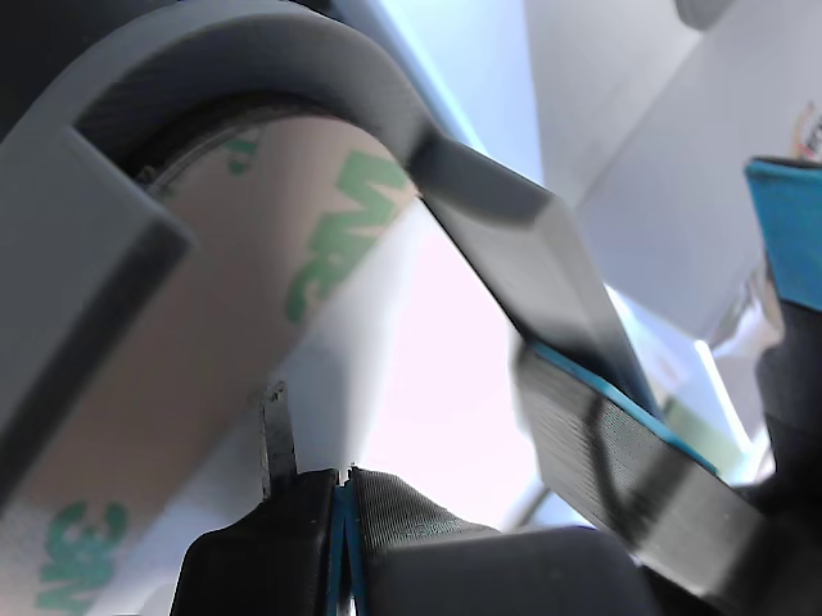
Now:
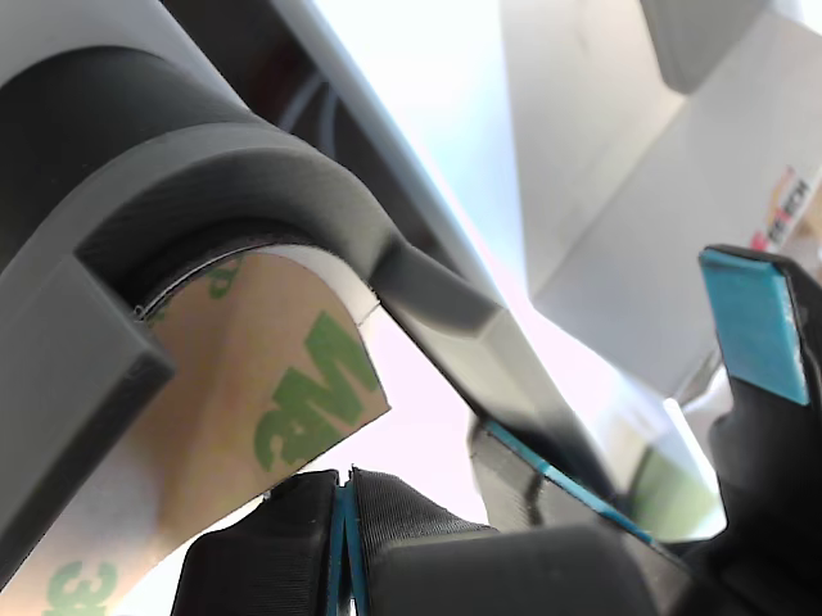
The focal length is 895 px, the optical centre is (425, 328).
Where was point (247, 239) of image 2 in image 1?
[270, 111]
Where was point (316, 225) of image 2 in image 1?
[345, 105]
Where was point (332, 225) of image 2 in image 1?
[363, 106]
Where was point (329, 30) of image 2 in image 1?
out of view
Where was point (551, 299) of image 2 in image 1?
hidden
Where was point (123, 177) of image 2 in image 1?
[130, 44]
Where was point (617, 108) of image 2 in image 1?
[634, 42]
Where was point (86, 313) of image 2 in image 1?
[84, 184]
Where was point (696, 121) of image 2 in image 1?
[713, 58]
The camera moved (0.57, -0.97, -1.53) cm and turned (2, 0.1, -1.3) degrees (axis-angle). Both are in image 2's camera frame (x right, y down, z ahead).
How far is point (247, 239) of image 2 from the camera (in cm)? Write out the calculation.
Match in image 1: (270, 111)
Lens distortion: too large to triangulate
Estimated depth ≈ 10.9 cm
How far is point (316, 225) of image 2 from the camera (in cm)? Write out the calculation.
Match in image 1: (345, 105)
Lens distortion: too large to triangulate
Estimated depth ≈ 12.2 cm
